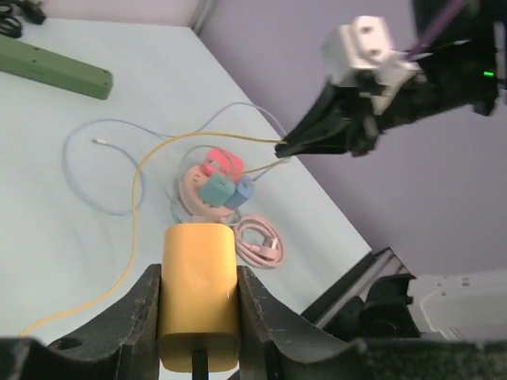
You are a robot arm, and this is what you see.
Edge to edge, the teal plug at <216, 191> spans 42 millimeters.
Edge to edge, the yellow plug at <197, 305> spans 22 millimeters.
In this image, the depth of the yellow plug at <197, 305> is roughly 113 millimeters.
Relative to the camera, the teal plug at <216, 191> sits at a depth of 568 millimeters.
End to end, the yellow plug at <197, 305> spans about 44 millimeters.
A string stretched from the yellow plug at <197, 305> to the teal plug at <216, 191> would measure 462 millimeters.
